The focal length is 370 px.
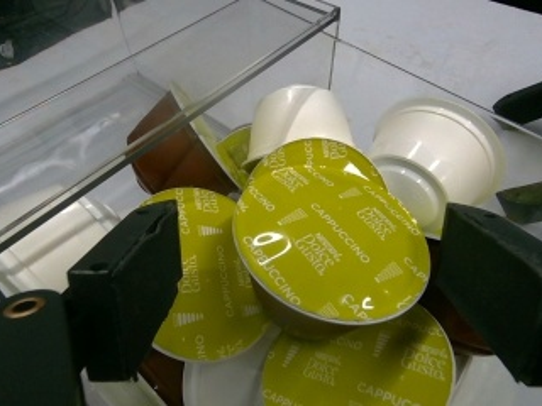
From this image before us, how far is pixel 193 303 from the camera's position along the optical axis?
9.7 centimetres

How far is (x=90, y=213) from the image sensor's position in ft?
0.364

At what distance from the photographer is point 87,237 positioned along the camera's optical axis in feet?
0.353

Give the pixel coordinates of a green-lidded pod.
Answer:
(329, 229)

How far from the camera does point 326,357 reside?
0.098m

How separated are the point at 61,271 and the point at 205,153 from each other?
0.187 ft

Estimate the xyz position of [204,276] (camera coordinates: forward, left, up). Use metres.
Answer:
(0.101, 0.018, -0.020)

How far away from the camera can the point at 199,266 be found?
101 millimetres

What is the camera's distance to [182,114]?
0.119 metres

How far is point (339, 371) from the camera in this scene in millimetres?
94

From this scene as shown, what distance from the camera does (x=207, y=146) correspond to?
128 millimetres

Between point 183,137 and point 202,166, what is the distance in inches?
0.46

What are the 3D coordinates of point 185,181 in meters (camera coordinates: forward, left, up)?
(0.129, 0.030, 0.007)

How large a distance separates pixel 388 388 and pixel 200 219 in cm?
6.7

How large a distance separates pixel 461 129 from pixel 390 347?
0.297ft
